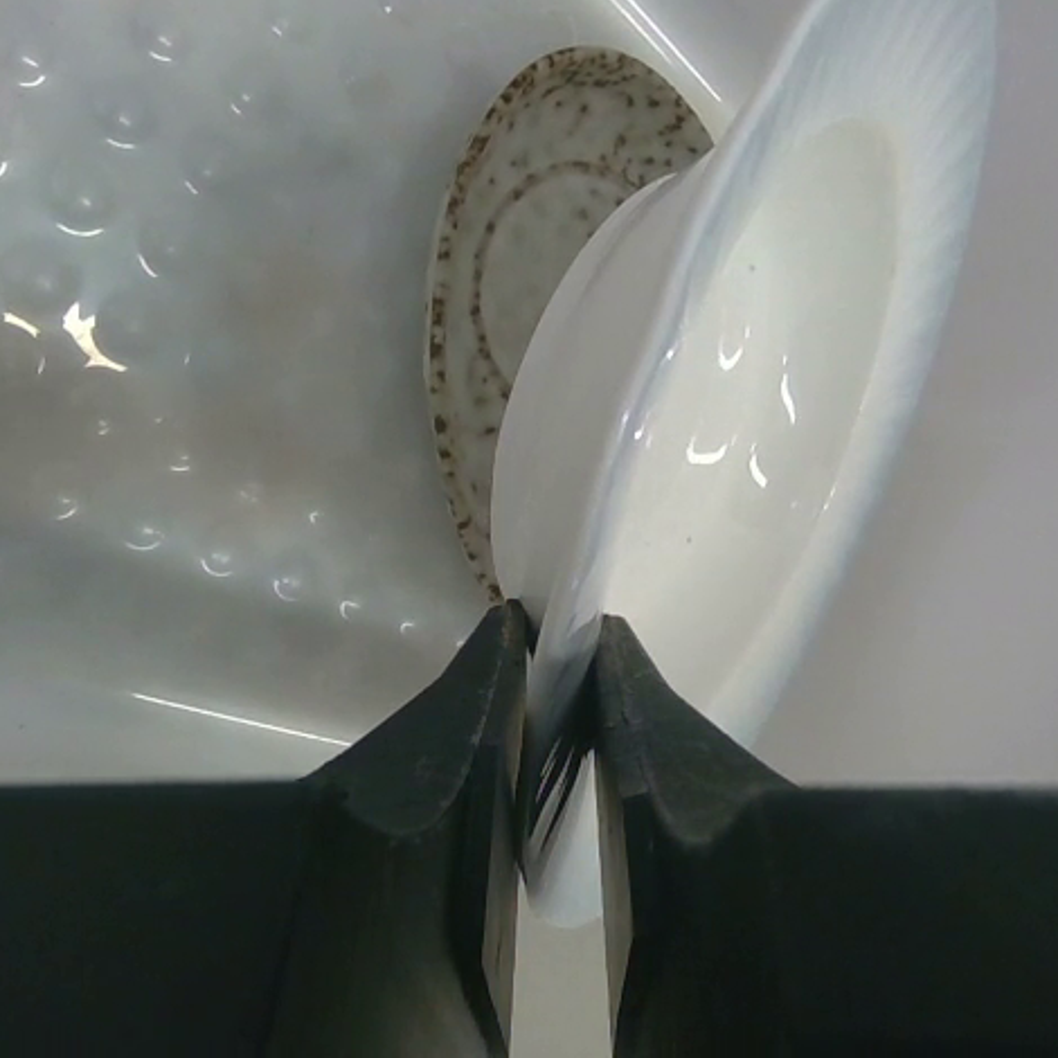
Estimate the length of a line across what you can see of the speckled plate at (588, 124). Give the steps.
Physical size ~ 10.9 cm
Opposite edges: (439, 462), (630, 57)
Size in the image = sqrt((630 - 439)**2 + (462 - 57)**2) = 448 px
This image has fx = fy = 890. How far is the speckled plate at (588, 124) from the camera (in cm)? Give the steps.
Depth = focal length * physical size / size in the image = 890 * 10.9 / 448 = 21.7 cm
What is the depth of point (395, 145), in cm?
19.7
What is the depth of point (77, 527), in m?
0.180
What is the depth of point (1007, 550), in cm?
22.6
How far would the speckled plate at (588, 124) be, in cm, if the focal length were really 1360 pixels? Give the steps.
Depth = focal length * physical size / size in the image = 1360 * 10.9 / 448 = 33.1 cm
